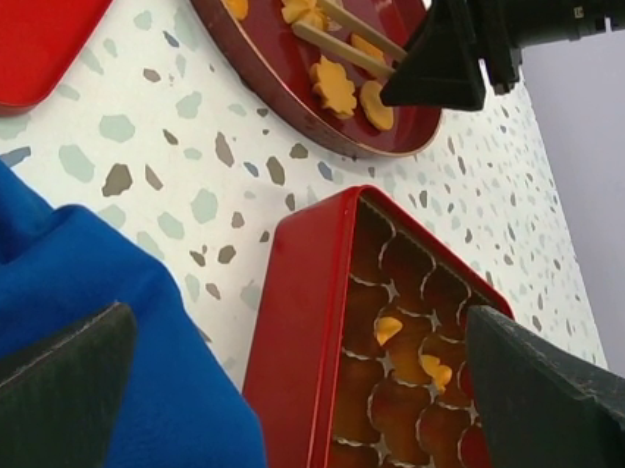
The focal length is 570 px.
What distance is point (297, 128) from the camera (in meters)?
0.380

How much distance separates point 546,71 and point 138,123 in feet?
2.502

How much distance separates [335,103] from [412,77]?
0.058 metres

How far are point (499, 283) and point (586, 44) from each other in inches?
19.39

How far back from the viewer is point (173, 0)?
0.332 metres

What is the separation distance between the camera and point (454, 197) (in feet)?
1.749

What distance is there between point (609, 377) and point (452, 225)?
0.426 meters

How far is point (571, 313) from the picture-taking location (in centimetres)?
67.8

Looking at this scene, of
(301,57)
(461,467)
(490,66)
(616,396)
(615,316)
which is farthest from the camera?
(615,316)

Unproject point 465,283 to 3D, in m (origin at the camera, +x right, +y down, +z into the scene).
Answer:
(0.104, 0.034, 0.386)

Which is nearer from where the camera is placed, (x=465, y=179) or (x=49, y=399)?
(x=49, y=399)

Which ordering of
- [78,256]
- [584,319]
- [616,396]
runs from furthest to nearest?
[584,319], [78,256], [616,396]

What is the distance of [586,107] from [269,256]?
2.239ft

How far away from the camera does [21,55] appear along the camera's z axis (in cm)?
24.8

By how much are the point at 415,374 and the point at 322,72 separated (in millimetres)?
211

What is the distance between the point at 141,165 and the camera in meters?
0.281

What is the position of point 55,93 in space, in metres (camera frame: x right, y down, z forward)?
(-0.115, -0.063, 0.257)

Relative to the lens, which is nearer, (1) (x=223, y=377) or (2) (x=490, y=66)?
(1) (x=223, y=377)

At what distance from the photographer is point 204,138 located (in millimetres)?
318

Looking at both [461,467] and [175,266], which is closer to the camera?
[175,266]

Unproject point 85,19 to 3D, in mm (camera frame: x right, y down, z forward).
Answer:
(-110, -105, 279)

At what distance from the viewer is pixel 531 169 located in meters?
0.736

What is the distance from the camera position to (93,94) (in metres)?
0.272
